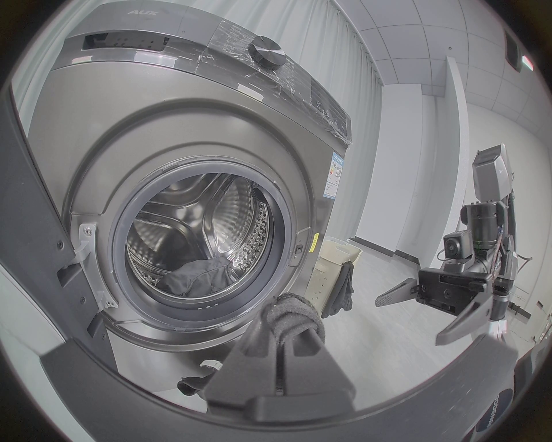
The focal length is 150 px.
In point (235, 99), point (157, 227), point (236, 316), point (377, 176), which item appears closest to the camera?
point (235, 99)

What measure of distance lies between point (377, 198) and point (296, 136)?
7.947 feet

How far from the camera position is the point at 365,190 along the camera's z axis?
2.079m

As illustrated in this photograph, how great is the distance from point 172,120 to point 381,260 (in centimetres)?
225.8

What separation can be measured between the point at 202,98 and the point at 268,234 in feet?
1.007

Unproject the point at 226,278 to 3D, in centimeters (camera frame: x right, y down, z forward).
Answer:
(-14.7, 17.2, 41.4)

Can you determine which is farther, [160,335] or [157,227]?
[157,227]

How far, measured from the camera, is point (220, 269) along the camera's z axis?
0.410m

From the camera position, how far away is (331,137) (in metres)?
0.292

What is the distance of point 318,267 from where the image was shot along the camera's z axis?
25.15 inches

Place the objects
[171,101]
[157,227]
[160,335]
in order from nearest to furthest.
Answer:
[171,101]
[160,335]
[157,227]

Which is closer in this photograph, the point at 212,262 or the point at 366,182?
the point at 212,262

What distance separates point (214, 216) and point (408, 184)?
2.603 metres

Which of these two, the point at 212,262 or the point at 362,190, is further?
the point at 362,190

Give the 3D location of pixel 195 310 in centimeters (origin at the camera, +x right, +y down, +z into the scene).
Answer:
(-17.6, 19.8, 27.4)

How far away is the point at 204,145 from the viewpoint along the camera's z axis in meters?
0.167

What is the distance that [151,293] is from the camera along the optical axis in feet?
0.692

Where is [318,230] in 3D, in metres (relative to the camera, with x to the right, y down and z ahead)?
(0.111, 0.026, 0.377)

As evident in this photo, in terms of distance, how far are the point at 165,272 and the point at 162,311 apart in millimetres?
299

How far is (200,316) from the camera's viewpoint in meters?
0.258

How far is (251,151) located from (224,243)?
0.425 metres

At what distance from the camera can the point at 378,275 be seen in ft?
4.122

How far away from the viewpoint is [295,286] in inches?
15.64
